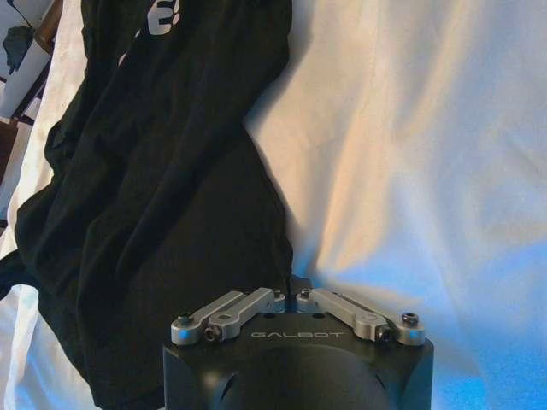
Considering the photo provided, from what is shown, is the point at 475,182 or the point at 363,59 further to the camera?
the point at 363,59

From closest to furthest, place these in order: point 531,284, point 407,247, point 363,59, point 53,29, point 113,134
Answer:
1. point 531,284
2. point 407,247
3. point 363,59
4. point 113,134
5. point 53,29

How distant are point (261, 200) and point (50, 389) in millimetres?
321

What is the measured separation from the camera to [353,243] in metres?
0.20

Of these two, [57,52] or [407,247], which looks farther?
[57,52]

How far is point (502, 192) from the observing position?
15.6cm

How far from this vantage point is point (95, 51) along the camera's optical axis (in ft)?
1.65

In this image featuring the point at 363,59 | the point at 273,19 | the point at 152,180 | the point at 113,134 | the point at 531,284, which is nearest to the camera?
the point at 531,284

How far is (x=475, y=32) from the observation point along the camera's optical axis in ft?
0.57

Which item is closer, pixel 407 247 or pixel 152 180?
pixel 407 247

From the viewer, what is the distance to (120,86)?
40.9 cm

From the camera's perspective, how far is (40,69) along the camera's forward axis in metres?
2.88

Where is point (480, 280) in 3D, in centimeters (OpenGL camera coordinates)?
(10.0, -3.4, -15.6)

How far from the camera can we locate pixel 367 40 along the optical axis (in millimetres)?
217

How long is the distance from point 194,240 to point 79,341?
0.17m

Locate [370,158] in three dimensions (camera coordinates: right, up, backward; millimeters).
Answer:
(60, 30, -198)

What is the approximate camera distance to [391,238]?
0.600 ft

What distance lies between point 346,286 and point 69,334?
0.30 metres

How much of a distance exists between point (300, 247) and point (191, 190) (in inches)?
4.59

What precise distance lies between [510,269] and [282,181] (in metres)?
0.14

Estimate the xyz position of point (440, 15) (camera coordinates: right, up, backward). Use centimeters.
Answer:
(9.6, 10.8, -18.6)

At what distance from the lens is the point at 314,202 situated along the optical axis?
0.709 feet

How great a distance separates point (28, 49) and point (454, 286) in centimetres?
378.4
